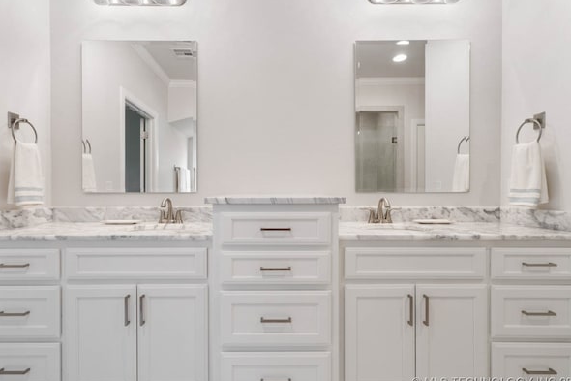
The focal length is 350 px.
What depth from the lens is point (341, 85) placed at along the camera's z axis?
6.74ft

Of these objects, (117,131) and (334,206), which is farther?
(117,131)

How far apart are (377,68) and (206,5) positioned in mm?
1069

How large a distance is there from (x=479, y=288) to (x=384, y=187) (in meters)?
0.75

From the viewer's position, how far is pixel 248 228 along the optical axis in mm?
1451

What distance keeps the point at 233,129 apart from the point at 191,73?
16.0 inches

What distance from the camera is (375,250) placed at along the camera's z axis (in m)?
1.50

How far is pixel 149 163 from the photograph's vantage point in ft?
6.65

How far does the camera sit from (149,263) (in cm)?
149

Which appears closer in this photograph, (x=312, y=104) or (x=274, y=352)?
(x=274, y=352)

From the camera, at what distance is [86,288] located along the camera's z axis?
1.47m

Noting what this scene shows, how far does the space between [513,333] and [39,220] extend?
2.42m

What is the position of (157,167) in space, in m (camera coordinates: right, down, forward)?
(-0.75, -0.14, 2.03)

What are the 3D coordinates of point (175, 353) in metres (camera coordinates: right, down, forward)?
(-0.48, 0.70, 1.50)

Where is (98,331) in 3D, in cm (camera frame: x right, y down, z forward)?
(-80, 60, 147)

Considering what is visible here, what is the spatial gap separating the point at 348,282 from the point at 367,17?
1.53m

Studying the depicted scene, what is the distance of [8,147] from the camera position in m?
1.72

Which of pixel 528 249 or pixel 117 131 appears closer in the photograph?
pixel 528 249

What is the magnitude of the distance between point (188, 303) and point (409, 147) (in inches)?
57.3

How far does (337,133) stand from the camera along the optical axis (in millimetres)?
2062

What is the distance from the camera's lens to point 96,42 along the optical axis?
200cm
